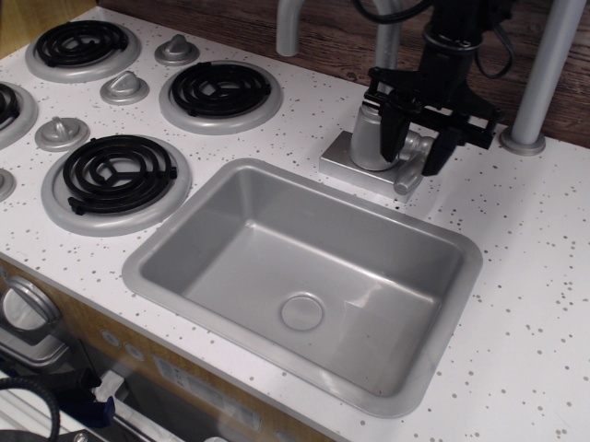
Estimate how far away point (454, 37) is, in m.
0.362
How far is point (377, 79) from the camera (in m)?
0.420
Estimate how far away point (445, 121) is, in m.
0.412
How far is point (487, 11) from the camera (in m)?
0.345
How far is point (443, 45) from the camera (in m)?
0.361
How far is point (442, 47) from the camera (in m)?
0.362
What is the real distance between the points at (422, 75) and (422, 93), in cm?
1.3
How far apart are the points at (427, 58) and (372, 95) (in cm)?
5.8
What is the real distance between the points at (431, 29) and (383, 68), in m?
0.058
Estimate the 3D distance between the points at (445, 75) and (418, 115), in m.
0.044
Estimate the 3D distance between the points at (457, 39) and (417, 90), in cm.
4.9
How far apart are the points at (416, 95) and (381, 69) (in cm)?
3.7
